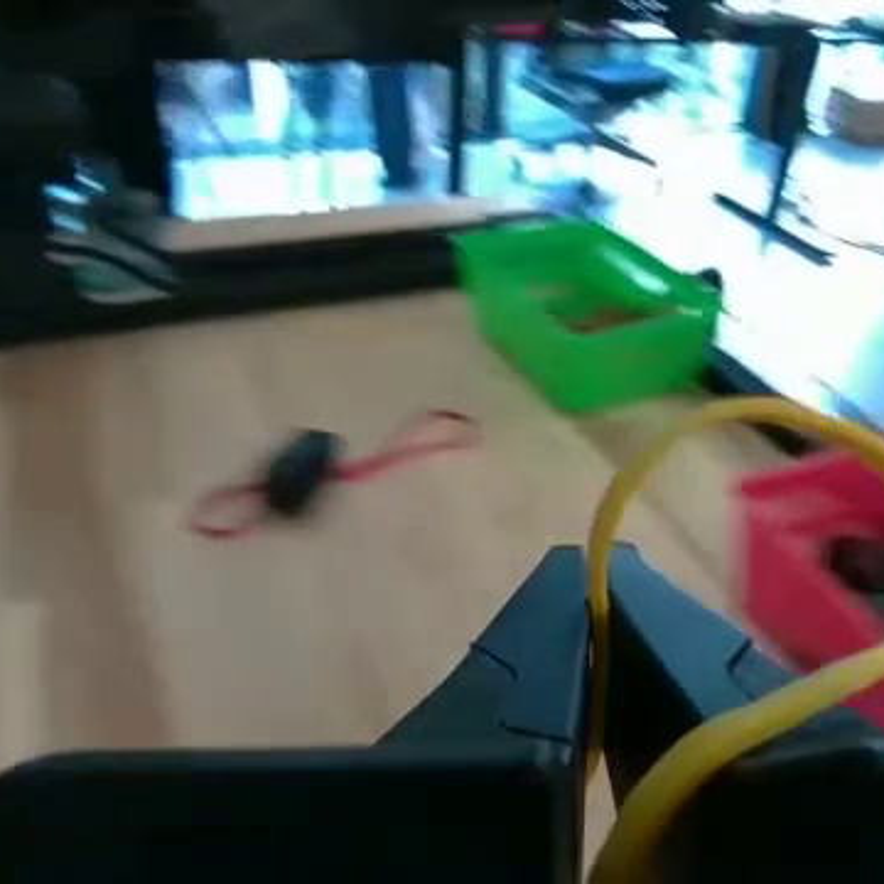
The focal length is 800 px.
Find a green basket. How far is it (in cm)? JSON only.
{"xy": [607, 335], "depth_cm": 41.9}
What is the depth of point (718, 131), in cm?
381.6
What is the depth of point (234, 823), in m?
0.034
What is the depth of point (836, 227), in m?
3.234
